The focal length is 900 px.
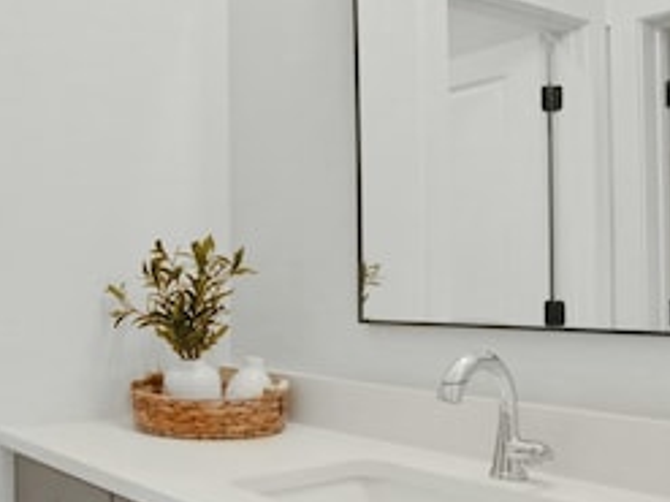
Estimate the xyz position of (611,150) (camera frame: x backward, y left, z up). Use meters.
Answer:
(-1.46, -0.39, 0.15)

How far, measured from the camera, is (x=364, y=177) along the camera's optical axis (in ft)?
5.96

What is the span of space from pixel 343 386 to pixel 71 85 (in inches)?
32.4

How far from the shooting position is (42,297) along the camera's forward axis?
1743 mm

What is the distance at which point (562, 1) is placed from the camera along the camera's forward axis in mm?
1531

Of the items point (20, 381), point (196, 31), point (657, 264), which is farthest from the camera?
point (196, 31)

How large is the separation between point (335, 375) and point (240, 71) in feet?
2.41

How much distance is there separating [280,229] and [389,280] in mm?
317

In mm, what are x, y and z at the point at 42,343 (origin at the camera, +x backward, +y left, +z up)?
(-1738, 589, -186)

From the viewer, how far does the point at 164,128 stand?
1.98 metres

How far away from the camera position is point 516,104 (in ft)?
5.23

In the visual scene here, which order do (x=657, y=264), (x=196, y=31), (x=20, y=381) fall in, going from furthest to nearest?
(x=196, y=31)
(x=20, y=381)
(x=657, y=264)

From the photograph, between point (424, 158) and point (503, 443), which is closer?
point (503, 443)

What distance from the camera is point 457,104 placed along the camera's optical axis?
1703mm

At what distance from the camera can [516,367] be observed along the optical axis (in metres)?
1.58

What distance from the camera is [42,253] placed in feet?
5.74

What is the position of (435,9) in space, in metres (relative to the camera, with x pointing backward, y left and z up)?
(-1.73, -0.17, 0.44)

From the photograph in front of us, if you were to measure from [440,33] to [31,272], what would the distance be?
897 mm

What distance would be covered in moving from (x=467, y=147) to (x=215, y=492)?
784mm

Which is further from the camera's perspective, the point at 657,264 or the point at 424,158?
the point at 424,158

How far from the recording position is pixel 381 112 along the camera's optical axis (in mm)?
1807

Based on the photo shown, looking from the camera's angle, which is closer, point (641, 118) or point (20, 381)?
point (641, 118)

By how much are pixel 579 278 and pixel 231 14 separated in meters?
1.04
